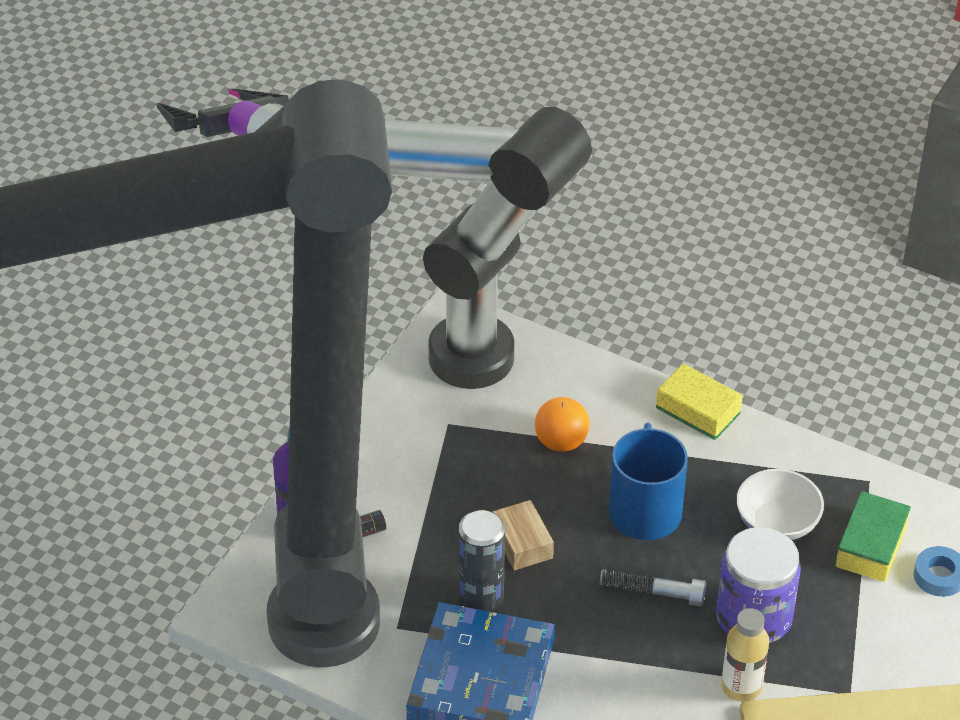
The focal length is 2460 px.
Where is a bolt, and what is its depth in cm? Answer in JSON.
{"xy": [658, 586], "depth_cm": 288.8}
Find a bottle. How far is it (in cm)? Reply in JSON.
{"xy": [745, 657], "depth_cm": 274.3}
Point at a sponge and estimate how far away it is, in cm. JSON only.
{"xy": [873, 536], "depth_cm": 292.2}
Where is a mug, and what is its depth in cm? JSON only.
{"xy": [647, 483], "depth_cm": 289.3}
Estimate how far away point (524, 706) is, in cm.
275.7
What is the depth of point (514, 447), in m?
3.067
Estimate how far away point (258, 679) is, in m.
2.847
